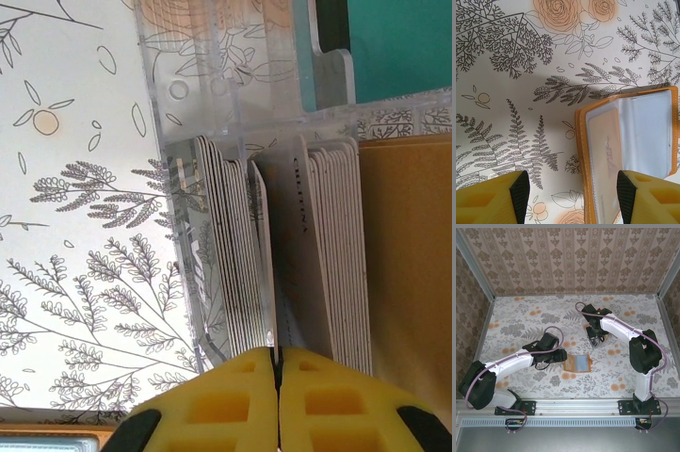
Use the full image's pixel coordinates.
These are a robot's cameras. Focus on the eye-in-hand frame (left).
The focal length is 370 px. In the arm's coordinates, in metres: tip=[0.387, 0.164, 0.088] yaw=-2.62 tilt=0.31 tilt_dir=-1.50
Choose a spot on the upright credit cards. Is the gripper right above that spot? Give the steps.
Upright credit cards: at (336, 245)
Going straight down, the gripper lands at: (270, 342)
Offset right in the image ≈ 0.014 m
Offset up in the image ≈ 0.032 m
Image right, in the arm's axes = (cos(yaw), sin(yaw)) = (cos(-2.62), sin(-2.62)) = (-0.867, -0.498)
Image up, in the arm's axes = (-sin(yaw), cos(yaw)) = (0.498, -0.867)
Move = offset right × image right + offset up × image up = 0.014 × (-0.867, -0.498) + 0.032 × (0.498, -0.867) = (0.004, -0.035) m
Target = tip + move = (0.387, 0.164) + (0.004, -0.035) = (0.391, 0.129) m
Length of the move = √(0.004² + (-0.035)²) = 0.035 m
Lined up (within 0.02 m)? 0.035 ≥ 0.02, so no
